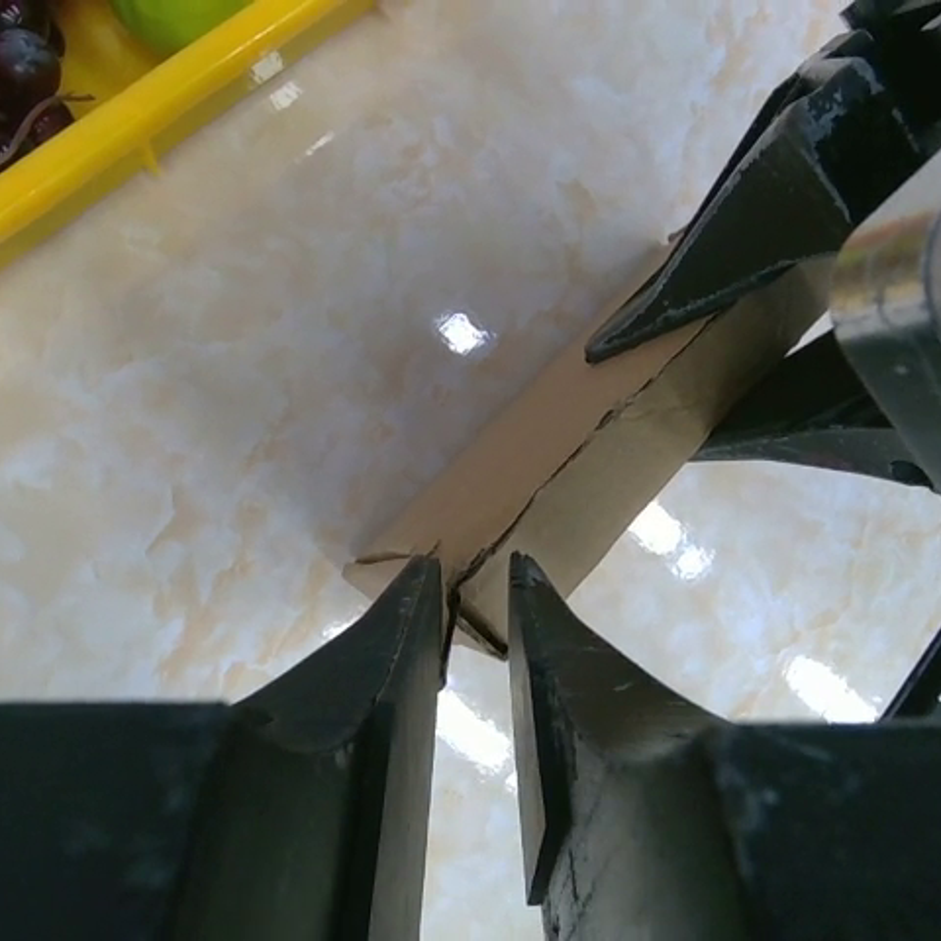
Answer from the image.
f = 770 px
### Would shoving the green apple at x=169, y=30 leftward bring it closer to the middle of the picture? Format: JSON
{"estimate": "no"}

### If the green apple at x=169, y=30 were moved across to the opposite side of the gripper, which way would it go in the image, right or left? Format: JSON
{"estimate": "right"}

